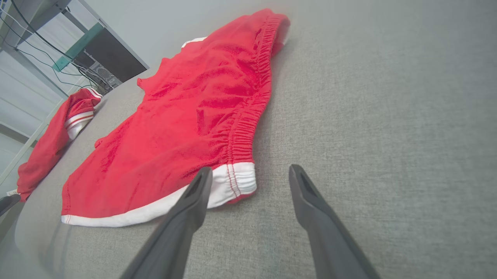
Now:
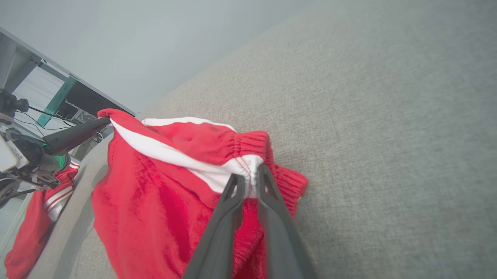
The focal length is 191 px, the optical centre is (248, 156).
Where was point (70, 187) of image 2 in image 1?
[91, 112]
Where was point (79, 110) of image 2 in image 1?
[95, 62]
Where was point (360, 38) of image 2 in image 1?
out of view
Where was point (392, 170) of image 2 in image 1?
[371, 67]
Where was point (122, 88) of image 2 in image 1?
[145, 44]
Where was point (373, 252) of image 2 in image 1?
[348, 108]
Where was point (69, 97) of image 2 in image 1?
[88, 48]
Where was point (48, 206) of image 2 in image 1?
[69, 124]
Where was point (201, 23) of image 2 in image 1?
out of view
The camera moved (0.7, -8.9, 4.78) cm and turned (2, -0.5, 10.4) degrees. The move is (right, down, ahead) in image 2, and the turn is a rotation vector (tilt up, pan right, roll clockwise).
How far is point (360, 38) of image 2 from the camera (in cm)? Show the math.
Same point in image 1: out of view, so can't triangulate
Depth by eye ~ 15.8 cm
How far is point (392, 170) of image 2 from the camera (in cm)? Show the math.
Same point in image 1: (371, 67)
Lens distortion: small
With the camera's turn undone = (371, 67) rotated by (-2, 0.5, -10.4) degrees = (354, 54)
Parallax in y = 54 - 170 = -116 px
Pixels from centre = 54 - 156 = -102 px
Depth = (focal length * move down - pixels from centre * move ahead) / parallax = (191 * (-8.9) - (-102) * 4.78) / (-116) = (-1699.9 - (-487.56)) / (-116) = -1212.34 / (-116) = 10.5 cm
